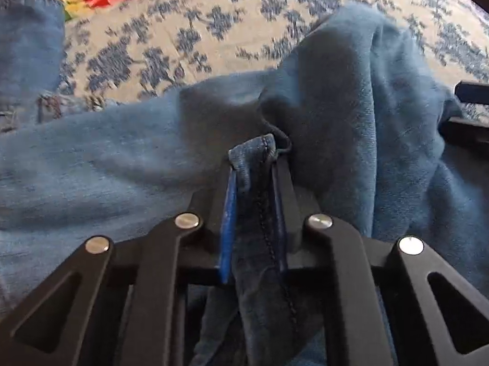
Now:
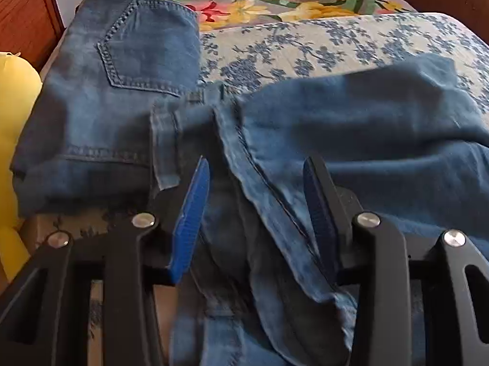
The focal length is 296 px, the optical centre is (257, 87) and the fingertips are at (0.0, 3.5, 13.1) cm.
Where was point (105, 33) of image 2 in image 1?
out of view
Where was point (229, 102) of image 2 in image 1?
[47, 123]
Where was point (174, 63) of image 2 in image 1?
[20, 72]
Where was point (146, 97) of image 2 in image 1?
out of view
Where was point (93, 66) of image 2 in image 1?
out of view
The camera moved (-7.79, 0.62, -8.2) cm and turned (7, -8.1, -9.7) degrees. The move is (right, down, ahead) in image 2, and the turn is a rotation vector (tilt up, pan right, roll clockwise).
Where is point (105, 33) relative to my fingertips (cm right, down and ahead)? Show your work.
Match in image 1: out of view, so can't triangulate
Estimated depth ≈ 30.3 cm
Right of the camera ≈ -17.3 cm
Down from the camera ≈ -6.2 cm
Offset = (right, down, depth) - fingertips = (-17.3, -6.2, 30.3) - (0.0, 3.5, 13.1) = (-17.3, -9.7, 17.2) cm
Would closing now pinch that exact spot? no
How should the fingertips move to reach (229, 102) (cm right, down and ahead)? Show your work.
Match in image 1: (47, 123)
Lens distortion: too large to triangulate
Estimated depth ≈ 21.0 cm
Right of the camera = (x - centre x) * depth / focal length = (229 - 257) * 21.0 / 296 = -2.0 cm
Down from the camera = (y - centre y) * depth / focal length = (102 - 87) * 21.0 / 296 = 1.1 cm
Offset = (right, down, depth) - fingertips = (-2.0, 1.1, 21.0) - (0.0, 3.5, 13.1) = (-2.0, -2.4, 7.9) cm
Would closing now pinch that exact spot? no
